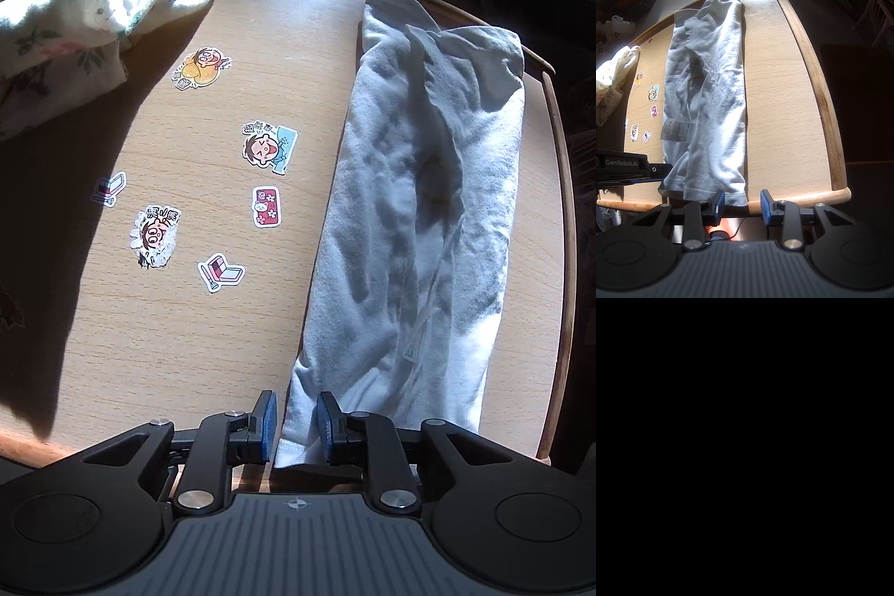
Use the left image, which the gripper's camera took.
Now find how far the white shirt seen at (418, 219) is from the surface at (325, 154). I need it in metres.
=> 0.056
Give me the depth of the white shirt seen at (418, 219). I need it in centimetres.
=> 15.9
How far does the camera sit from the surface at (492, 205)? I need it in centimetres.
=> 16.4
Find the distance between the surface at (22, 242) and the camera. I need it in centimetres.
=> 12.2
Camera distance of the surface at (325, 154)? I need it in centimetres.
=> 15.1
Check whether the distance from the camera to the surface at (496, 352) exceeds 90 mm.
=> Yep
